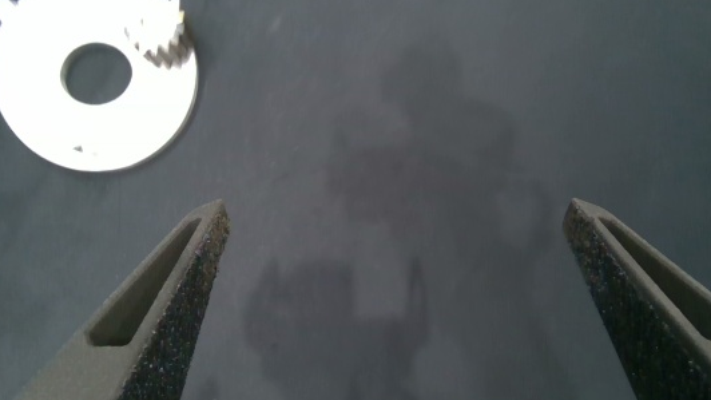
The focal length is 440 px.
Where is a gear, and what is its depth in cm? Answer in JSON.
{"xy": [155, 31], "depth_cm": 29.5}
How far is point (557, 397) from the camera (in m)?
0.33
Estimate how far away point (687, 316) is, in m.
0.09
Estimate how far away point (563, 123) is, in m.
0.34
